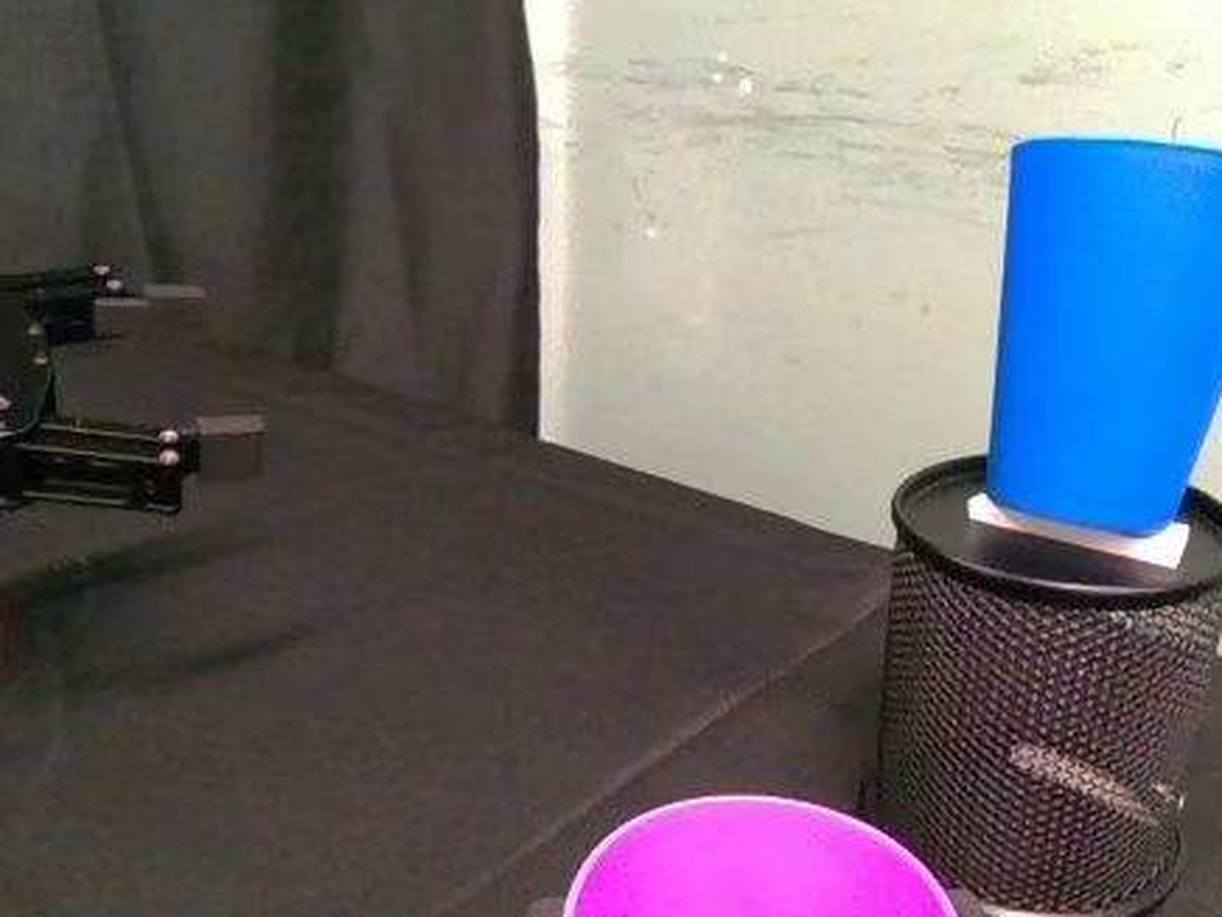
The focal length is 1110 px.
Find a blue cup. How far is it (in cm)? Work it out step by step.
Location: (1142, 242)
Edge pixels: (1125, 530), (1160, 145)
Apparent span = √((1160 - 1125)² + (530 - 145)²) = 387 px
True span ≈ 8.2 cm
Depth = focal length × true span / apparent span = 1110 × 8.2 / 387 = 23.5 cm
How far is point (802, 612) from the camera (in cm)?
44.0
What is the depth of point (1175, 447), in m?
0.245
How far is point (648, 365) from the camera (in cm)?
93.3
